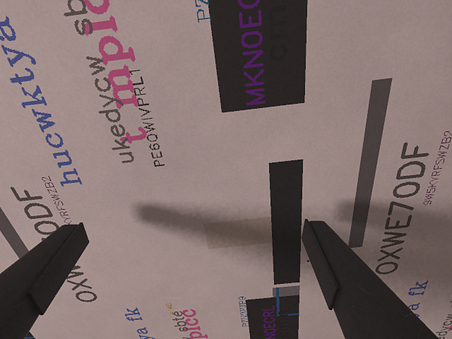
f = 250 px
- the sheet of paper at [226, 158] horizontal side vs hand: Right
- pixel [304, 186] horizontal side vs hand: Right
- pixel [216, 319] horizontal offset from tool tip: 0.6cm to the right
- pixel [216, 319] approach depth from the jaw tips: 1.6cm
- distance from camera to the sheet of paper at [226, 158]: 9.4cm
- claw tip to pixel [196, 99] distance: 4.5cm
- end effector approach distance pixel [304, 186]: 1.7cm
